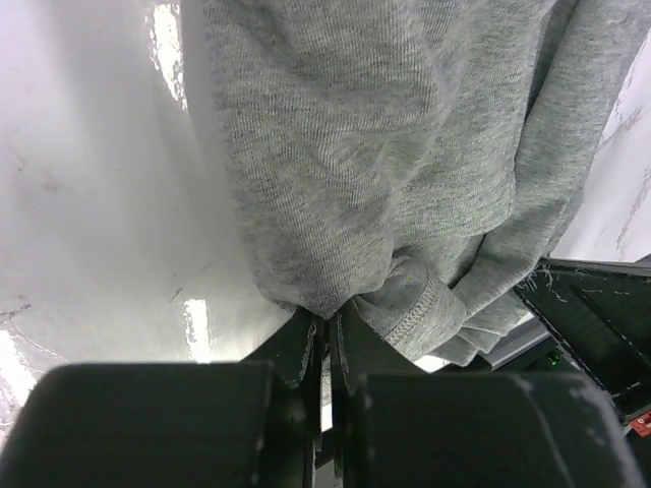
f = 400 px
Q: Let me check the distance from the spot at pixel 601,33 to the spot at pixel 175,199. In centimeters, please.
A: It comes to 14.9 centimeters.
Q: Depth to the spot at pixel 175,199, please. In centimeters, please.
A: I'd say 10.1 centimeters.
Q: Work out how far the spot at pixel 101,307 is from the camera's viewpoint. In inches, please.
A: Depth: 4.2 inches.
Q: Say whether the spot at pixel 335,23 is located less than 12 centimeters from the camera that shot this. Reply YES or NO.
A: YES.
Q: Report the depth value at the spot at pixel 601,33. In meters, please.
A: 0.135 meters.
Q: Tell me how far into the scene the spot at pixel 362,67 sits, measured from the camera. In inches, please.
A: 3.6 inches from the camera.
